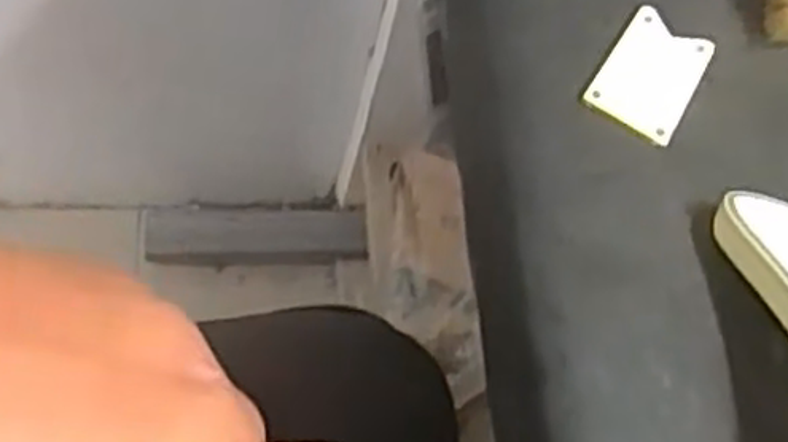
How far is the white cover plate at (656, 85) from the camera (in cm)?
41.2
